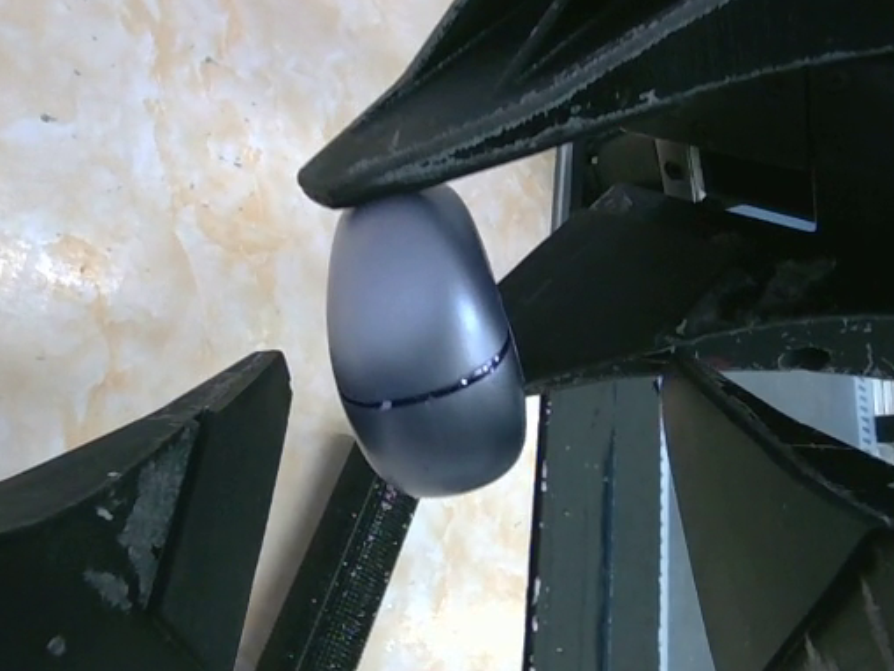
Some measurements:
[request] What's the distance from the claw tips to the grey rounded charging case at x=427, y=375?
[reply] 4.0 centimetres.
